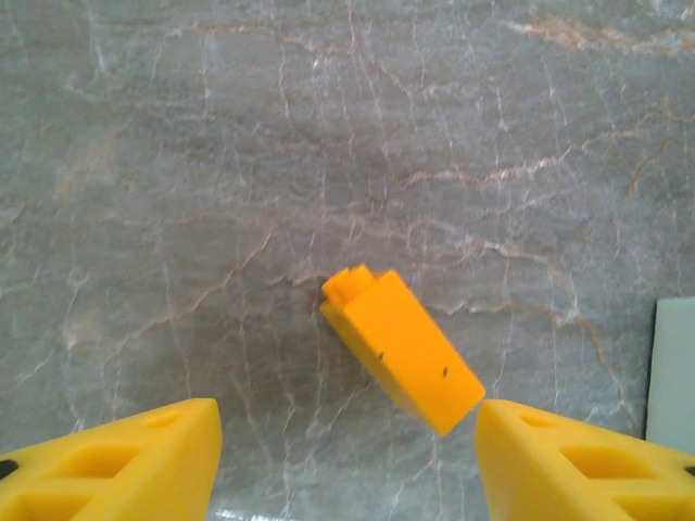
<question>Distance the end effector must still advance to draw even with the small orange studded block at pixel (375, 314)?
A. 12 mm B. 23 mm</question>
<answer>A. 12 mm</answer>
